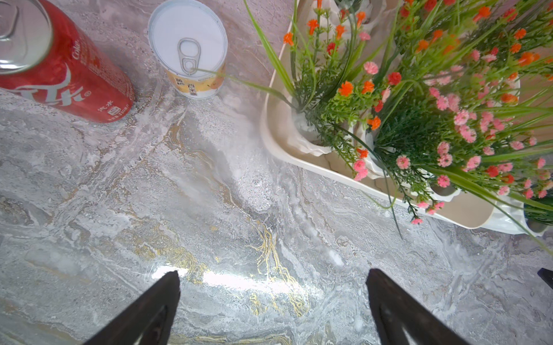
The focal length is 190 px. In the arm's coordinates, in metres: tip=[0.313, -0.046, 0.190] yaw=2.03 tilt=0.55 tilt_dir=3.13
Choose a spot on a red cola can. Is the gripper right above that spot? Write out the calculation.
Red cola can: at (68, 81)
Where the gripper would land: (239, 211)
Error right in the image ≈ -0.132 m
Error up in the image ≈ 0.112 m
Image right, in the arm's axes = (cos(yaw), sin(yaw)) = (cos(2.03), sin(2.03)) = (-0.443, 0.896)
Image up, in the arm's axes = (-sin(yaw), cos(yaw)) = (-0.896, -0.443)
Move = error right × image right + error up × image up = -0.132 × (-0.443, 0.896) + 0.112 × (-0.896, -0.443) = (-0.042, -0.168) m
New position = tip + move = (0.313, -0.046) + (-0.042, -0.168) = (0.271, -0.214) m
Distance to move = √((-0.042)² + (-0.168)²) = 0.173 m
Lined up (within 0.02 m)? 0.173 ≥ 0.02, so no
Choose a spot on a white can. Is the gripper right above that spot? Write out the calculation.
White can: at (192, 51)
Where the gripper would land: (239, 211)
Error right in the image ≈ -0.053 m
Error up in the image ≈ 0.166 m
Image right, in the arm's axes = (cos(yaw), sin(yaw)) = (cos(2.03), sin(2.03)) = (-0.443, 0.896)
Image up, in the arm's axes = (-sin(yaw), cos(yaw)) = (-0.896, -0.443)
Move = error right × image right + error up × image up = -0.053 × (-0.443, 0.896) + 0.166 × (-0.896, -0.443) = (-0.125, -0.121) m
New position = tip + move = (0.313, -0.046) + (-0.125, -0.121) = (0.188, -0.167) m
Distance to move = √((-0.125)² + (-0.121)²) = 0.174 m
Lined up (within 0.02 m)? 0.174 ≥ 0.02, so no
